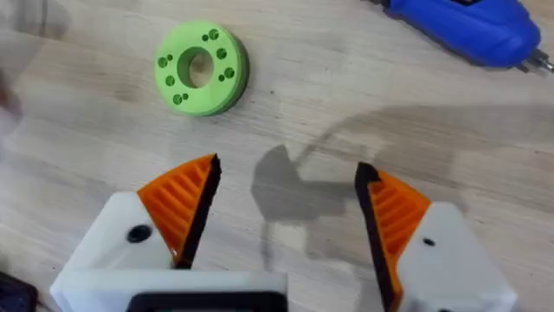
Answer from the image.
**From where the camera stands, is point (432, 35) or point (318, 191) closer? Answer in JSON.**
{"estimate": "point (432, 35)"}

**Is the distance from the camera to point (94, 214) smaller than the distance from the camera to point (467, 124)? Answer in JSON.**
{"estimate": false}

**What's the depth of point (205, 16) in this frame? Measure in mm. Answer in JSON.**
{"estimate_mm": 308}

